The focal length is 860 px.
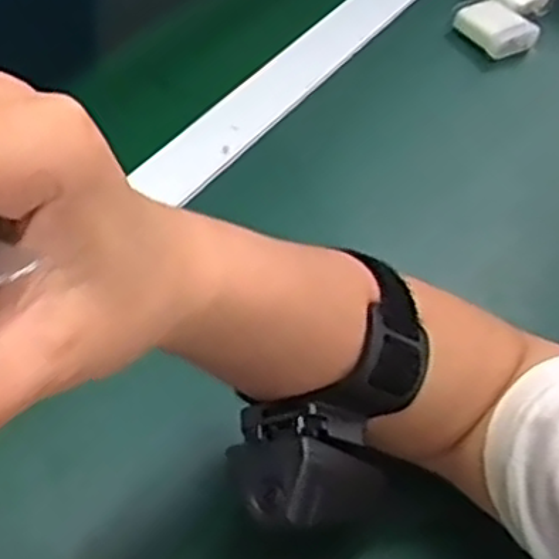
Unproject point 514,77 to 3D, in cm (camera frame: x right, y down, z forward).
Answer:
(17.0, -15.1, 67.8)

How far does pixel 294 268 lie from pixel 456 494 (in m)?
0.16

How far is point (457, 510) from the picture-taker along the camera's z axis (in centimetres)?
39.2

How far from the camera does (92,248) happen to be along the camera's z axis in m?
0.19

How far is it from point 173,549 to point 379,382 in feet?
0.44

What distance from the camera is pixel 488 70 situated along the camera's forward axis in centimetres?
68.2

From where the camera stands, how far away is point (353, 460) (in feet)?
1.08

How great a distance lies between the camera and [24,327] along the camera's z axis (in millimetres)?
180

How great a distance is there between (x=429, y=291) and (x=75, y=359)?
21.1 centimetres

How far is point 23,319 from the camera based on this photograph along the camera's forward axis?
7.11 inches

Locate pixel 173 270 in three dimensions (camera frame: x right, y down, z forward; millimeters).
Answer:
(-28, -2, 226)

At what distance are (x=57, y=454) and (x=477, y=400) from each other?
18.4cm

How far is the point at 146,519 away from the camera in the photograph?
382mm

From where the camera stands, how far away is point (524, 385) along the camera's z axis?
0.35m

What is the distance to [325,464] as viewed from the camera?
1.011 ft

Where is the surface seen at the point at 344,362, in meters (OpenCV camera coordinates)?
(0.021, 0.029, 0.305)

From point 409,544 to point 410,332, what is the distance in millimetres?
115
